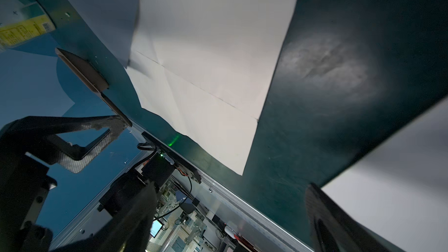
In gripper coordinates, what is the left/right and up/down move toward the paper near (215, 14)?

Left: 0.7 cm / up: 8.7 cm.

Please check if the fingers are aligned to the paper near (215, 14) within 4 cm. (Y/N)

N.

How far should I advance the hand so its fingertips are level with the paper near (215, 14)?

3.2 cm.

